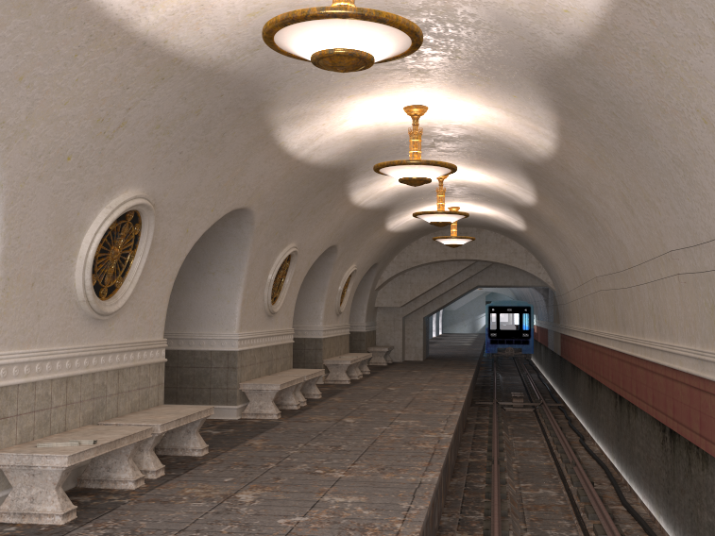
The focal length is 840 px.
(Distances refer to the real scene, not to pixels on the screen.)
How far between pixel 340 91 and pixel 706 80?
4.60 metres

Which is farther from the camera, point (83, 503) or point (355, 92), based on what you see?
point (355, 92)

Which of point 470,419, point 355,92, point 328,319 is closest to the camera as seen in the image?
point 355,92

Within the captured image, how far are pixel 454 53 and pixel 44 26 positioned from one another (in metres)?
3.83

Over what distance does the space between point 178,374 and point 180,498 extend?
5.38 metres

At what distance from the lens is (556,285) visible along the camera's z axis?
2271 centimetres

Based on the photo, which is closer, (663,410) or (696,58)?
(696,58)

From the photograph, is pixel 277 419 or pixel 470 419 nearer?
pixel 277 419

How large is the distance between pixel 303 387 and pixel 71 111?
31.4 feet

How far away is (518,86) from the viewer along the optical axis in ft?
26.8

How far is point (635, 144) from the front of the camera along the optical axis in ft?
23.9

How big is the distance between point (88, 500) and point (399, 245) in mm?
16850

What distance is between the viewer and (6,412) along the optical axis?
6453 mm

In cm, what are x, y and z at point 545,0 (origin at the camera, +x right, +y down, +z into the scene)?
(131, -187, 576)

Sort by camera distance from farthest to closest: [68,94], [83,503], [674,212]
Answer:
[674,212], [83,503], [68,94]

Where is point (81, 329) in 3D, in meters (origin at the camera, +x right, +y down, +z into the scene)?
(-2.45, 0.55, 7.58)

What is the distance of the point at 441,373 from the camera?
21.3 metres

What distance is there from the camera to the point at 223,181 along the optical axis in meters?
9.46

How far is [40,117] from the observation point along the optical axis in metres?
5.86

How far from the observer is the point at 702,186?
631 cm

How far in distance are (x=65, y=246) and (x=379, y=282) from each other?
17.8 m

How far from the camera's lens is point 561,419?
20189 mm

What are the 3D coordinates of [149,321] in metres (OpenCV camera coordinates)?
(-2.21, 0.57, 9.03)
